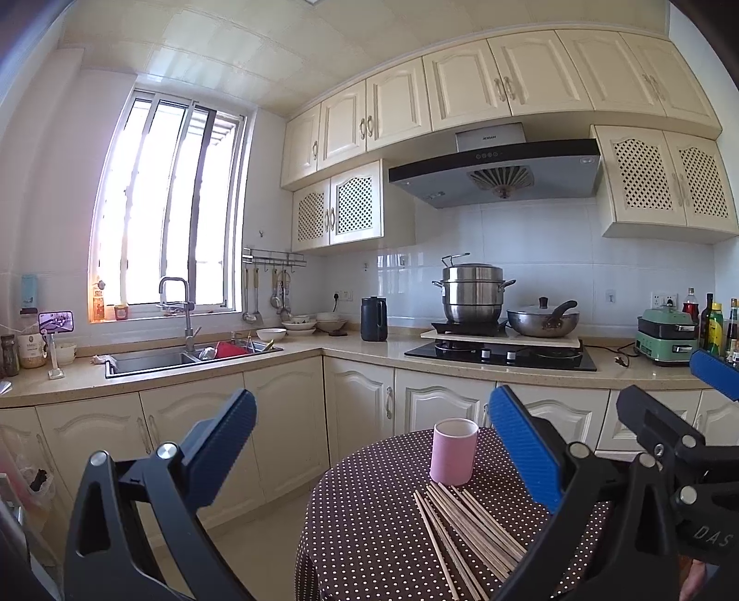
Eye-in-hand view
Ranking the point at (254,528) and the point at (462,205) by distance from the camera, which comes out farther?
point at (462,205)
Guess how far the point at (330,334) is from the lens. (Unit: metres)
1.72
What's the camera depth reading for the point at (155,199) (metres)?
1.16
